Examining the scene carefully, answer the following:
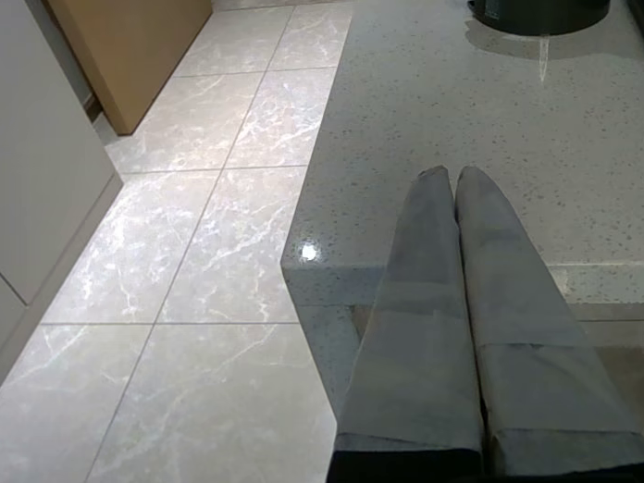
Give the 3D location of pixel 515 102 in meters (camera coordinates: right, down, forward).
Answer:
(0.161, -0.116, 0.483)

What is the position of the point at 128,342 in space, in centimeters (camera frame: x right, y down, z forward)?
(-46.0, 24.2, 151.1)

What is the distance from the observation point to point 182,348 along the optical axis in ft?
4.81

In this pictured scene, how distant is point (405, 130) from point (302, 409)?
93.8 centimetres

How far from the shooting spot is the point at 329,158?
18.97 inches

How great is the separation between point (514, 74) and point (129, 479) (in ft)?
3.78

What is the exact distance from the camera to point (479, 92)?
0.50 m

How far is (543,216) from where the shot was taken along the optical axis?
39.5 centimetres

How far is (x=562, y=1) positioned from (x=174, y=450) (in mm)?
1159

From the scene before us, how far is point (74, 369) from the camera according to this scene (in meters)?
1.49

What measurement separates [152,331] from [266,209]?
45.9cm

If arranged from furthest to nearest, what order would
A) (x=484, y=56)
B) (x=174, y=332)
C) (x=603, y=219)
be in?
(x=174, y=332)
(x=484, y=56)
(x=603, y=219)

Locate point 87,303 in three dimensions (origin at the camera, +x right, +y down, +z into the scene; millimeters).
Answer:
(-603, 161, 1644)

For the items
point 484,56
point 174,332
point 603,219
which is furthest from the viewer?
point 174,332

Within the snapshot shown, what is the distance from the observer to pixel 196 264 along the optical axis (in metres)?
1.66

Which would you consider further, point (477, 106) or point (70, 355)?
point (70, 355)

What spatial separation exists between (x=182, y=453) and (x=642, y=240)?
3.766ft

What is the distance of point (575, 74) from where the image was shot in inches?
19.31

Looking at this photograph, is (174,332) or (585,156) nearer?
(585,156)

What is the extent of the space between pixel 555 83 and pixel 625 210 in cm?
15.4

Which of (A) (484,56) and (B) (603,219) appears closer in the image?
(B) (603,219)

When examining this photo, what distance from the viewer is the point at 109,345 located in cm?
151.8

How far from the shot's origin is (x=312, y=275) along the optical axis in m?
0.41
